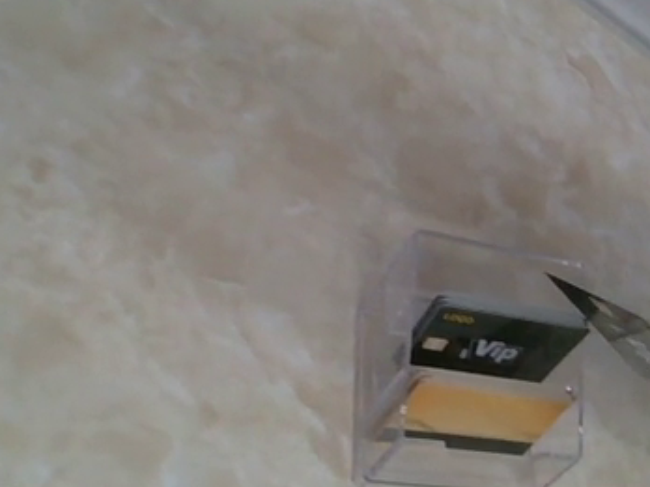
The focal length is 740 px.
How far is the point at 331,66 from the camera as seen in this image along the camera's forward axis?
461 millimetres

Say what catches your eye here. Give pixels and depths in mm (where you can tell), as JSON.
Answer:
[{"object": "clear plastic rectangular tray", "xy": [380, 418]}, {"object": "flat tan-orange card", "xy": [469, 415], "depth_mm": 353}, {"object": "black card lettered VIP", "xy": [497, 338], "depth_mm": 363}]

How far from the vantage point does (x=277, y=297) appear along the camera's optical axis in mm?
387

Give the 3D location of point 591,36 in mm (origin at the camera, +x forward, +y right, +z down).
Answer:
(572, 210, -163)

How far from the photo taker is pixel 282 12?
0.463 m

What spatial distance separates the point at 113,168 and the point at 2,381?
4.68 inches

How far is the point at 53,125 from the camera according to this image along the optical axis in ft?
1.236

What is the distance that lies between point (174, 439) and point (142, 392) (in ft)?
0.086

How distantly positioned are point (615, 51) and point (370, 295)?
32.1 centimetres

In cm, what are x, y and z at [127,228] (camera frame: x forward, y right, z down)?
(37.1, -9.9, -0.8)

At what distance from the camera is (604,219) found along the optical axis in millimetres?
500

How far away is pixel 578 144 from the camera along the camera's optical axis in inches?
20.41

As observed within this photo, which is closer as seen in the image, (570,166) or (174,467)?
(174,467)

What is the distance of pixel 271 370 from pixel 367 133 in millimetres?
163

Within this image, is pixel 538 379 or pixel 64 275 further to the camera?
pixel 538 379

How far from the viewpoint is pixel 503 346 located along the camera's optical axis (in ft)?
1.211

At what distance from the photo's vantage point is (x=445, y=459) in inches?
15.05

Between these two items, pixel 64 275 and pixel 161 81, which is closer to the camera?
pixel 64 275
